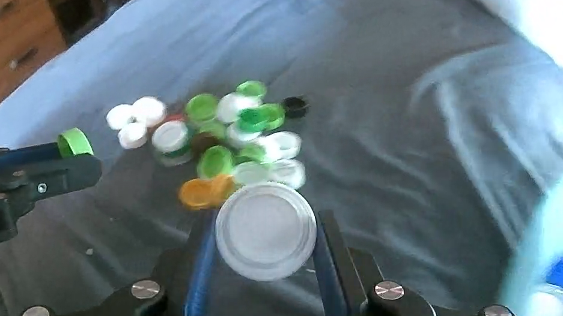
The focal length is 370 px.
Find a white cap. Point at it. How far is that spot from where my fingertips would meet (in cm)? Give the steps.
Where the fingertips would meet: pixel (262, 225), depth ~ 12.9 cm
White cap: pixel (266, 228), depth ~ 11.3 cm
Ahead = object depth - fingertip depth = 11.3 - 12.9 = -1.6 cm
Right of the fingertips ~ 0.1 cm
Down from the fingertips ~ -0.4 cm
Distance = sqrt(ahead**2 + right**2 + down**2) = sqrt((-1.6)**2 + 0.1**2 + (-0.4)**2) = 1.7 cm
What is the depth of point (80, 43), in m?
0.583
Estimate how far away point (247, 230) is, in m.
0.114
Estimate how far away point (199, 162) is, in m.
0.350
